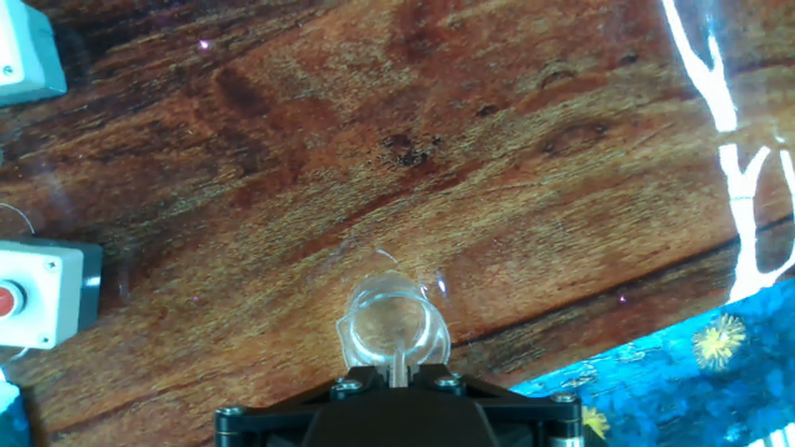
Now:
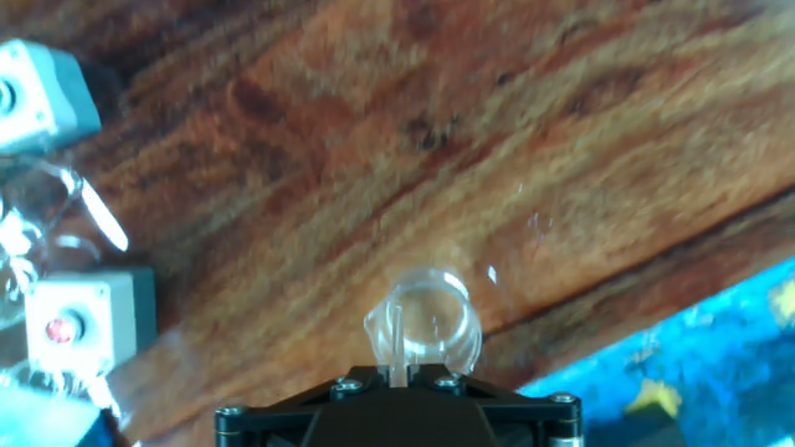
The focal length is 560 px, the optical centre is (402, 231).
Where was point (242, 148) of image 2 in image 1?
[219, 136]
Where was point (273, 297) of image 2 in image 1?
[230, 292]
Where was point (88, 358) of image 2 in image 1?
[27, 333]
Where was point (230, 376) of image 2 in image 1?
[171, 370]
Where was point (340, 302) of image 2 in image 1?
[299, 304]
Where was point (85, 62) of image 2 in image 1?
[57, 24]
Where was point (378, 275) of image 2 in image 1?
[341, 280]
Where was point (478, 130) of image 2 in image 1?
[457, 155]
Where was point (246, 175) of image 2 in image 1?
[219, 164]
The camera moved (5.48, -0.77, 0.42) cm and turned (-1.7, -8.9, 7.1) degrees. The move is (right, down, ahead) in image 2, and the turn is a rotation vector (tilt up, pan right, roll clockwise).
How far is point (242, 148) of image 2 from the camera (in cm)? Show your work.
Same point in image 1: (219, 136)
Lens distortion: small
Without the rotation = (219, 136) rotated by (1.7, 8.9, -7.1) degrees = (300, 140)
Disparity in x = 300 - 242 = 58 px
Pixels from centre = 300 - 402 = -102 px
Depth = (focal length * move right - pixels from centre * move ahead) / disparity = (560 * 5.48 - (-102) * 0.42) / 58 = (3068.8 - (-42.84)) / 58 = 3111.64 / 58 = 53.6 cm
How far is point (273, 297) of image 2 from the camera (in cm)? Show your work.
Same point in image 1: (230, 292)
Lens distortion: small
Without the rotation = (230, 292) rotated by (1.7, 8.9, -7.1) degrees = (329, 288)
Disparity in x = 329 - 273 = 56 px
Pixels from centre = 329 - 402 = -73 px
Depth = (focal length * move right - pixels from centre * move ahead) / disparity = (560 * 5.48 - (-73) * 0.42) / 56 = (3068.8 - (-30.66)) / 56 = 3099.46 / 56 = 55.3 cm
